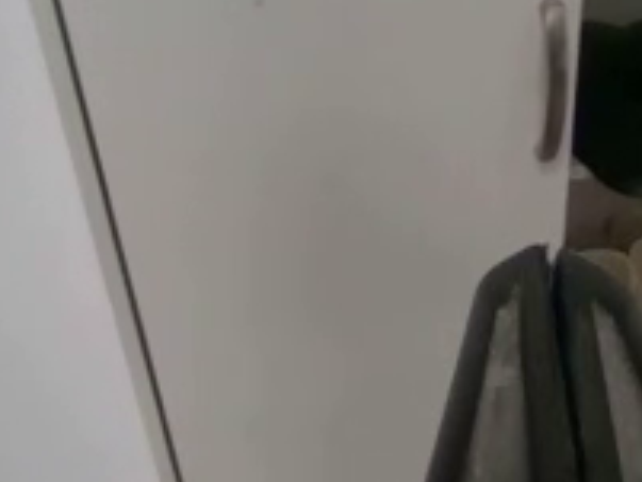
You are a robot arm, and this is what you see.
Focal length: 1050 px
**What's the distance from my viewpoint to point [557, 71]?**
0.489 m

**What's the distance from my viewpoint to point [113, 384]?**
0.877 m

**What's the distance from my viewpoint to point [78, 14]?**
0.432 m

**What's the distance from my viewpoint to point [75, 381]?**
0.872 m

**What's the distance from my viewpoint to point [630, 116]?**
0.625 m

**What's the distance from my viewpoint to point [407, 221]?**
0.524 m

